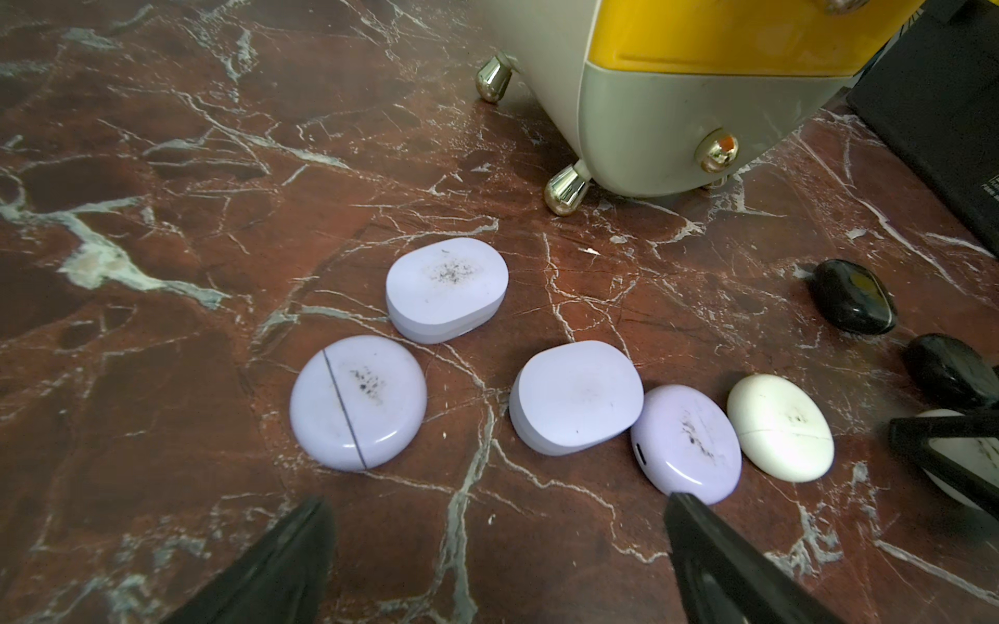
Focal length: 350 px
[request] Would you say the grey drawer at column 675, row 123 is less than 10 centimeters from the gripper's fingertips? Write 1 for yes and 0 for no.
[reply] 0
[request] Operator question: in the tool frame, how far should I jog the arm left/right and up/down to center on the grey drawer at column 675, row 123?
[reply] 9.4 centimeters right; 8.7 centimeters up
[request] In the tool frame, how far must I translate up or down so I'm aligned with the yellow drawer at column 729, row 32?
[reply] 12.1 centimeters up
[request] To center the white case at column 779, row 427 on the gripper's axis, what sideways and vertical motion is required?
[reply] 13.4 centimeters right; 3.5 centimeters down
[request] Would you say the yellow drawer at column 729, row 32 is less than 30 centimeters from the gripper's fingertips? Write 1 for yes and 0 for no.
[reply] 1
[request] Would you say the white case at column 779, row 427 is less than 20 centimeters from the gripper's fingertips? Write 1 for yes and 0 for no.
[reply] 1
